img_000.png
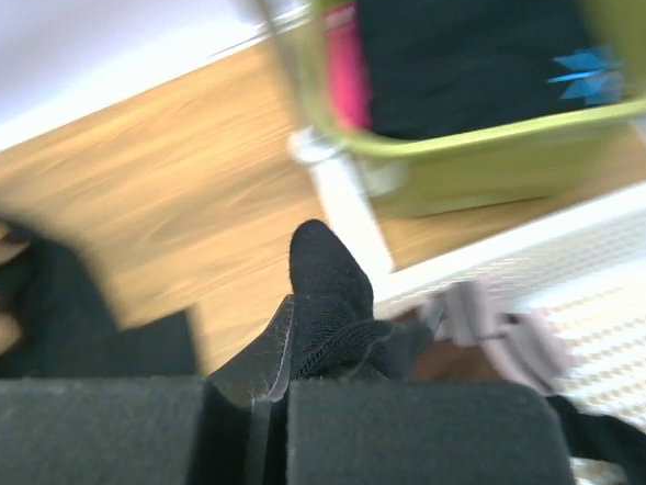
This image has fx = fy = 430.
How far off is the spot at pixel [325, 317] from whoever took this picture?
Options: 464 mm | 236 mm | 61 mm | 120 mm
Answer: 120 mm
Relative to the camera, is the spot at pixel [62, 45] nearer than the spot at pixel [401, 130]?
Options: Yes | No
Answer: No
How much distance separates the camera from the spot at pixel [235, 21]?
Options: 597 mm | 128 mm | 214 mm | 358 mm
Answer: 597 mm
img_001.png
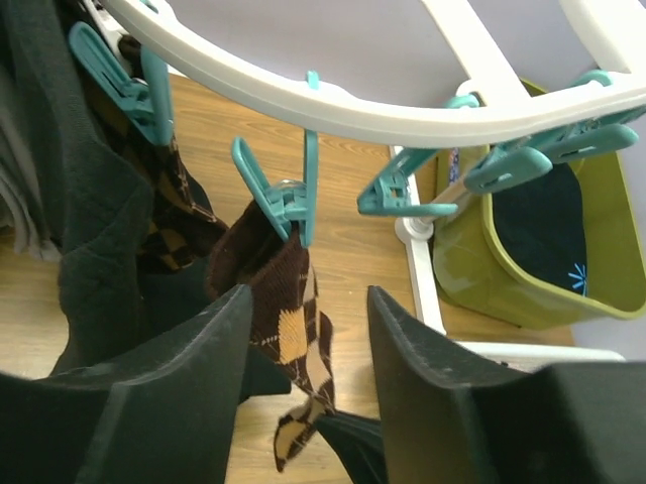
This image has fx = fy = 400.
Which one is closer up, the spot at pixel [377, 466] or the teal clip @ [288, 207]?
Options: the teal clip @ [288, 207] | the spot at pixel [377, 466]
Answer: the teal clip @ [288, 207]
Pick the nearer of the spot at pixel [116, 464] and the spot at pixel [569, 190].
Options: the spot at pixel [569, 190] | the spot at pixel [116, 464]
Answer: the spot at pixel [116, 464]
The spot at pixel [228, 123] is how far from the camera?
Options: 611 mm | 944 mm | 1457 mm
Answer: 611 mm
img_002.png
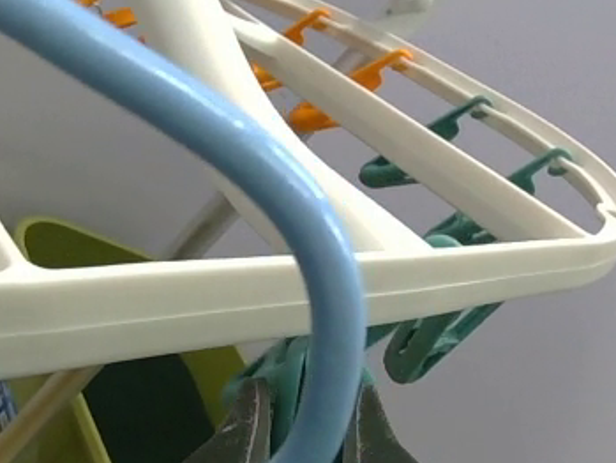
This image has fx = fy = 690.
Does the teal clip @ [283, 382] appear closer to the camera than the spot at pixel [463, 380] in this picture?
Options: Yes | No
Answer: Yes
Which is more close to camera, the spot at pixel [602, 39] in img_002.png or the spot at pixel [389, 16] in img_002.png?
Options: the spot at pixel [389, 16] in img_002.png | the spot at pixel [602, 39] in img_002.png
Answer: the spot at pixel [389, 16] in img_002.png
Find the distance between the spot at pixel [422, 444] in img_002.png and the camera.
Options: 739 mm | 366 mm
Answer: 739 mm
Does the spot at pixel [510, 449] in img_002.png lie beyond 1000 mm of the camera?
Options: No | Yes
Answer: No
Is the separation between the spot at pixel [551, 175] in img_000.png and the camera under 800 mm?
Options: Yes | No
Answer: Yes
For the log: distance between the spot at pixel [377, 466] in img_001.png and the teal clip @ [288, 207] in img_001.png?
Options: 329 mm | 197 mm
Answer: 197 mm
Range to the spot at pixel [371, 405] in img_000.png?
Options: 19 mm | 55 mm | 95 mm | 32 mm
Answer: 32 mm
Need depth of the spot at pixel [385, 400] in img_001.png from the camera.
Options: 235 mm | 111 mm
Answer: 111 mm
